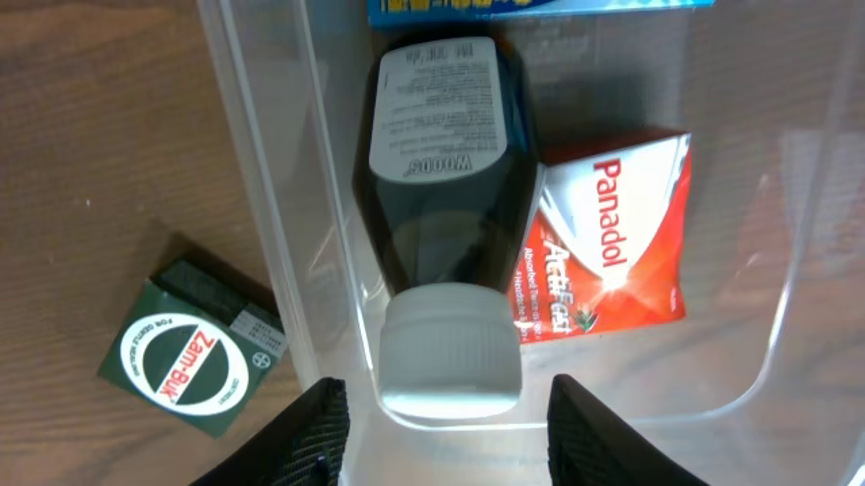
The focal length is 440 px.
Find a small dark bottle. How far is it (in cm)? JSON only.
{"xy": [449, 168], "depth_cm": 10.5}
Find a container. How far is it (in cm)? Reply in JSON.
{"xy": [734, 384], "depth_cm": 21.5}
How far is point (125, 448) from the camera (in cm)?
24.7
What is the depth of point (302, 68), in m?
0.165
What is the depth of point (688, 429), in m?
0.227
